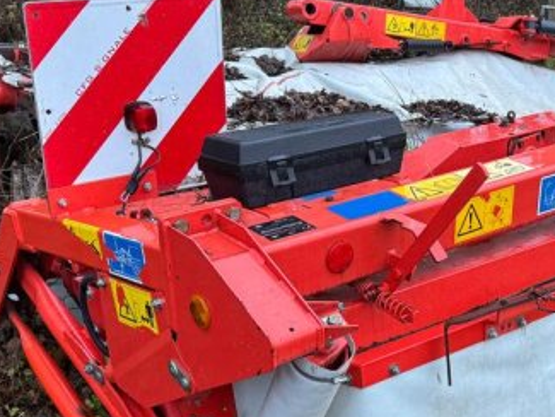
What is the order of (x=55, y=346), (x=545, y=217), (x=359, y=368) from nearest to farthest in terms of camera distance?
(x=359, y=368)
(x=545, y=217)
(x=55, y=346)

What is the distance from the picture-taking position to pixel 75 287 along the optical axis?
3110mm

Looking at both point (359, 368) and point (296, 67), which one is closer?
point (359, 368)

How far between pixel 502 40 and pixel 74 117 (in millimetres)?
4505

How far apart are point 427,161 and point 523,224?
15.8 inches

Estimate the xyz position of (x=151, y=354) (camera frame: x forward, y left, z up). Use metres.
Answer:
(2.47, 0.32, -0.38)

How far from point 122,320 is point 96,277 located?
313 mm

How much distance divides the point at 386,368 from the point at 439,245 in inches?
13.6

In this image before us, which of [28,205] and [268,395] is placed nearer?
[268,395]

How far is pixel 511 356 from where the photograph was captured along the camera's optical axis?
8.57ft

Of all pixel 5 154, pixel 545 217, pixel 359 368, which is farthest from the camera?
pixel 5 154

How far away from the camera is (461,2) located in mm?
6681

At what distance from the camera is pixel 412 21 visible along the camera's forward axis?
6210 mm

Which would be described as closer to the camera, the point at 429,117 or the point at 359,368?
the point at 359,368

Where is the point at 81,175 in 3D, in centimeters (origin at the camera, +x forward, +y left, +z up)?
(279, 54, 9)

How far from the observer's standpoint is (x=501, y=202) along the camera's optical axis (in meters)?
2.50

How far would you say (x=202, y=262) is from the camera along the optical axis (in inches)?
83.1

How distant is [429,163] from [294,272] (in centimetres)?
82

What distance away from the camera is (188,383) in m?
2.32

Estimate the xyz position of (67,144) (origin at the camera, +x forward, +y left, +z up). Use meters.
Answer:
(2.73, 0.57, 0.17)

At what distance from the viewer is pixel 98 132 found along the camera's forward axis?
2.79 metres

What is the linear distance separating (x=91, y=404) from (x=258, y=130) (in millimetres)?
1281

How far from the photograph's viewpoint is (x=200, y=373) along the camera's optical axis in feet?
7.42
